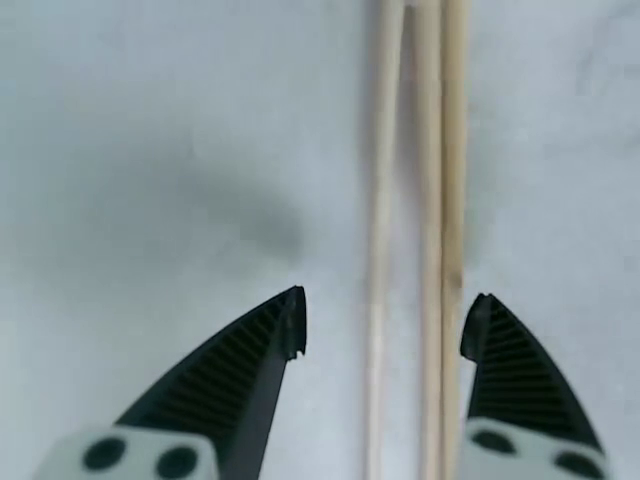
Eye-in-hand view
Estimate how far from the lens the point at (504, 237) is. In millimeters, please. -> Depth: 145 millimetres.
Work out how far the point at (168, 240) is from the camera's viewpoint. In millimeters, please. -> Its depth is about 147 millimetres.
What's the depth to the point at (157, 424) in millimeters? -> The depth is 84 millimetres.
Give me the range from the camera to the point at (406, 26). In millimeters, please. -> Approximately 125 millimetres.
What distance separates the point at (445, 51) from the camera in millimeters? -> The depth is 126 millimetres.
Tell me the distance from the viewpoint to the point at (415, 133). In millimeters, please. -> Its depth is about 136 millimetres.
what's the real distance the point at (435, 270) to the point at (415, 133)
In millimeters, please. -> 45 millimetres or so.
